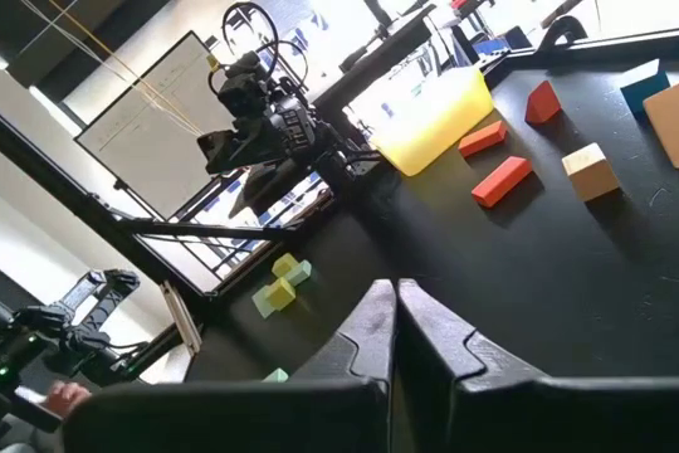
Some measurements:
(1) Is the blue cube to your left, gripper-wise? (Y/N)
Solution: N
(2) What left-right shift would put the TCP in line with the orange block at <514, 169>? Reply in plain English.
Solution: Laterally, the orange block at <514, 169> lies away from the gripper tips by 0.15 m right.
(3) Compute the distance along the gripper's forward axis from the finger tips to the orange block at <514, 169>. Reply in plain English.
Solution: The forward offset of the orange block at <514, 169> from the gripper's fingertips along the gripper's axis is 0.32 m.
(4) The blue cube - up or down from the gripper's centerline in the wrist image? Reply in plain English.
Solution: Pointing the TCP at the blue cube means moving it in the image up.
(5) Tool tip moves 0.4 m along its heading. Still short of the blue cube afterwards? (Y/N)
Solution: N
